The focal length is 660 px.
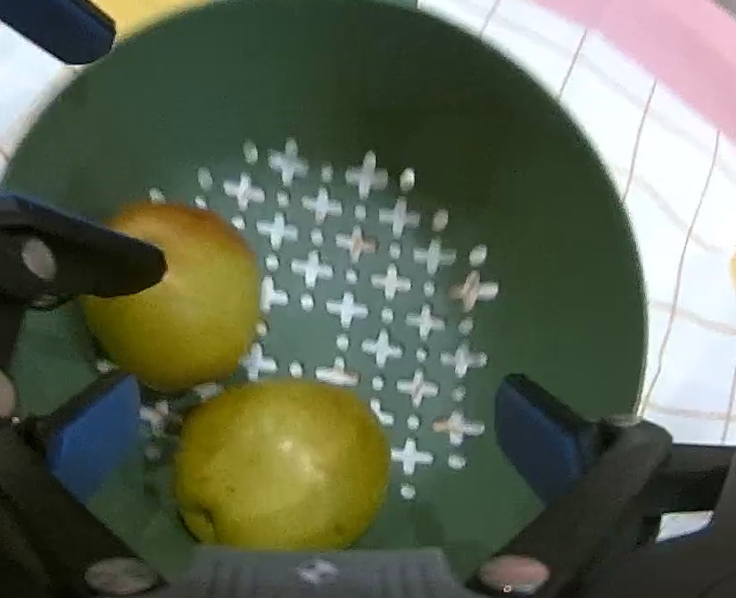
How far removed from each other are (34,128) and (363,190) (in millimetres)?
135

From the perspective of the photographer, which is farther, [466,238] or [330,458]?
[466,238]

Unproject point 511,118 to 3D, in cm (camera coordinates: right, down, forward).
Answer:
(4.8, -5.9, 21.3)

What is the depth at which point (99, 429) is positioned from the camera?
0.11 meters

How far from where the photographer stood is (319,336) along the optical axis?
10.02 inches

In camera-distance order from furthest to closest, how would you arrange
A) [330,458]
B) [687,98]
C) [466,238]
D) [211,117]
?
[687,98] > [466,238] > [211,117] > [330,458]

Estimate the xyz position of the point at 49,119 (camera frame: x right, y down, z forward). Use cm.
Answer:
(-9.3, -5.1, 17.5)

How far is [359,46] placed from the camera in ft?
0.70

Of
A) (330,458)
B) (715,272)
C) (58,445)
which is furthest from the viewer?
(715,272)

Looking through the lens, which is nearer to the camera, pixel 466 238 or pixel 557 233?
pixel 557 233

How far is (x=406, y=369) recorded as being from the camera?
0.26m

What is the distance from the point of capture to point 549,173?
215mm

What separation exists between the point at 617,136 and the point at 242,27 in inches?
7.63

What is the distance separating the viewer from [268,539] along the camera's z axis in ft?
0.59

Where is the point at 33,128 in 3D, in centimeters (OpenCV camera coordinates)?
(-9.6, -4.7, 17.0)

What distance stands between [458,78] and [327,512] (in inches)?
5.65

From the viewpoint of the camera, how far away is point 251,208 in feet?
0.85

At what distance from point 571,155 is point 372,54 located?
0.07 metres

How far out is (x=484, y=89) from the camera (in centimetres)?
21.2

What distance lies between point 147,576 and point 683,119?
34.3 centimetres

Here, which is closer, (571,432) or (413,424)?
(571,432)

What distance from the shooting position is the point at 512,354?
242 mm

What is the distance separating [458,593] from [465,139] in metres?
0.20
